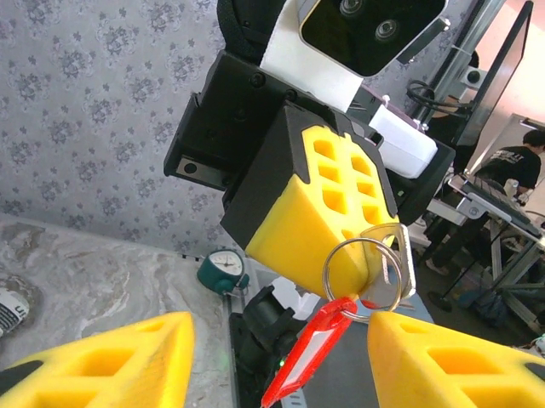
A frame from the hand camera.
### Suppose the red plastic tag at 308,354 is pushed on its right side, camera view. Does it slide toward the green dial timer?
yes

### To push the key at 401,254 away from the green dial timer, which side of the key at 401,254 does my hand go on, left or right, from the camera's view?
left

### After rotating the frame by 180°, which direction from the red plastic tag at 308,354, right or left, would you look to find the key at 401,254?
left

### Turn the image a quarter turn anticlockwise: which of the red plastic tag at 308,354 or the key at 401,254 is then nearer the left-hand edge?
the key

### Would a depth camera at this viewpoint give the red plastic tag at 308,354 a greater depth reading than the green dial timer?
no

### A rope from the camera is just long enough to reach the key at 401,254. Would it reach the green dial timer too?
no

